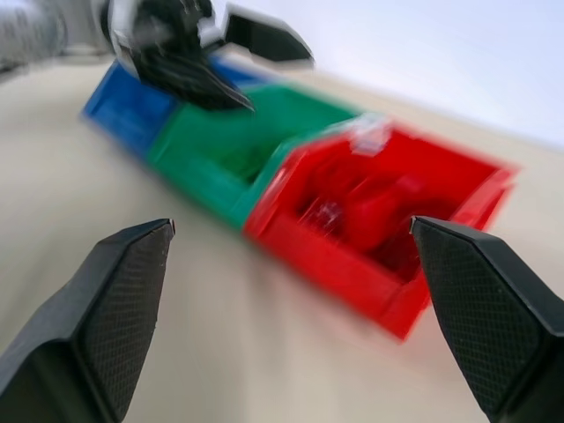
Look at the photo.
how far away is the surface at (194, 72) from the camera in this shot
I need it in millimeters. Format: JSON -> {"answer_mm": 205}
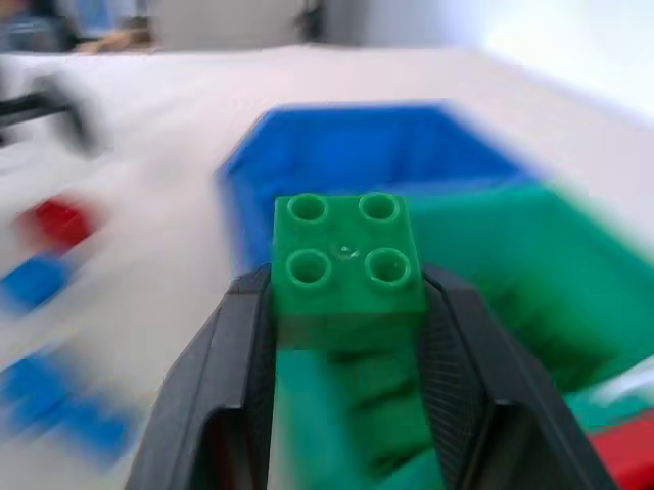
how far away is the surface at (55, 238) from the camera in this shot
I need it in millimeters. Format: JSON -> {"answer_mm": 255}
